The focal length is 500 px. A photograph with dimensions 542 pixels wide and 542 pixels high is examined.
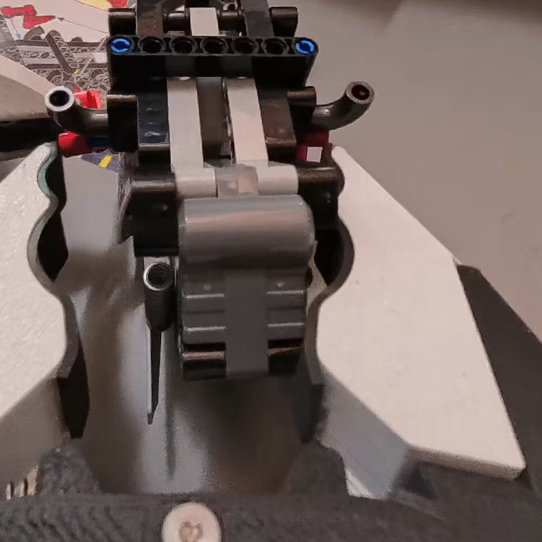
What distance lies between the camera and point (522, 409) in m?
0.076

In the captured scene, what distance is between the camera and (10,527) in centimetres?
5.2

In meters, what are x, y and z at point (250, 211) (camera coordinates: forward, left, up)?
(0.099, 0.005, 0.013)

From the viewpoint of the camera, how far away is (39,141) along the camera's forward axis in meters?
0.133

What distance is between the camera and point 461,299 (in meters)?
0.090

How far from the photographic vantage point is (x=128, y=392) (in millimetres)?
165

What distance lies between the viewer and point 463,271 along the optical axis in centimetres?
9.5

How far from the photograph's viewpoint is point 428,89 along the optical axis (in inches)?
8.95

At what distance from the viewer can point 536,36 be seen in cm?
24.5

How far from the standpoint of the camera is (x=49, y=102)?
116 mm

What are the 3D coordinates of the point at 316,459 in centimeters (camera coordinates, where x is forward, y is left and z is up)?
(6.6, -0.4, -2.1)

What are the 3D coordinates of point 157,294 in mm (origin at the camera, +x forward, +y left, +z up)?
(121, 29, -4)
